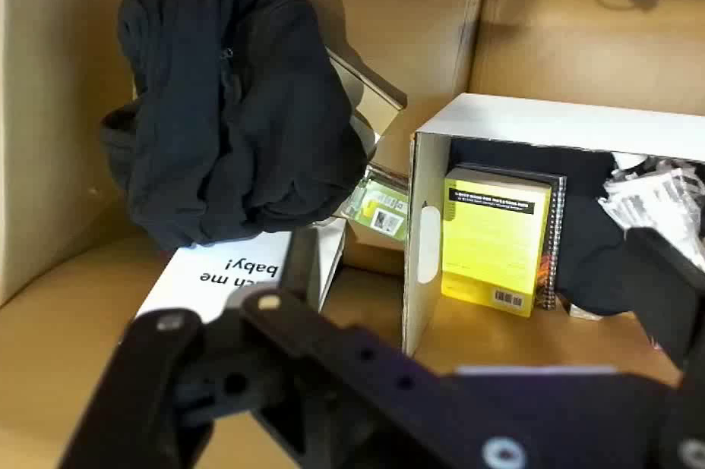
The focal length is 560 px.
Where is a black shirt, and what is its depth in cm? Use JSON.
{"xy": [230, 119], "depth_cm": 71.3}
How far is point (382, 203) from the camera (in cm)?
85.6
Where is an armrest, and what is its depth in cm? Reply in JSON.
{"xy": [64, 113], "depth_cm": 80.7}
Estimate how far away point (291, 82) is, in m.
0.703
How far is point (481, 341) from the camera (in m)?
0.754
